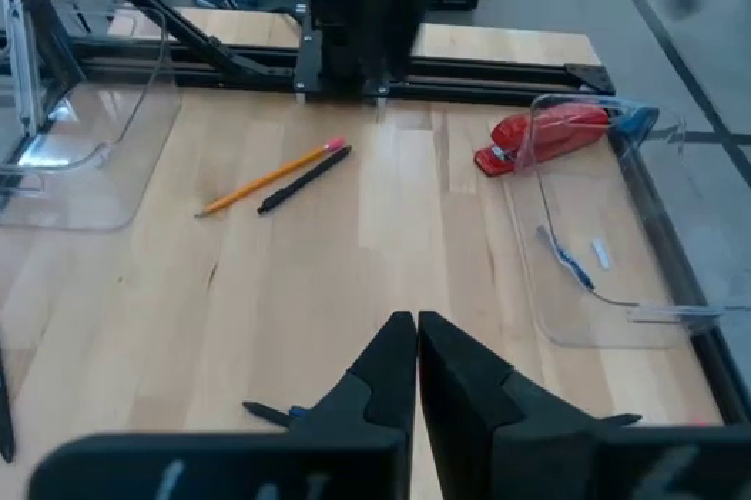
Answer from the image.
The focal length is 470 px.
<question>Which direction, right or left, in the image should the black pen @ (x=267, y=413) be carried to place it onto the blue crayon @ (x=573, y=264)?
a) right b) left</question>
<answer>a</answer>
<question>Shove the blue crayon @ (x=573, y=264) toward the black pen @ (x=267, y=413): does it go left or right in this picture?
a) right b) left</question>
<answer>b</answer>
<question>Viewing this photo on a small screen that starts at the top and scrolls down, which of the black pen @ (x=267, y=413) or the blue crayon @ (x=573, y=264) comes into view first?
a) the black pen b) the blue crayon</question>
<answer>b</answer>
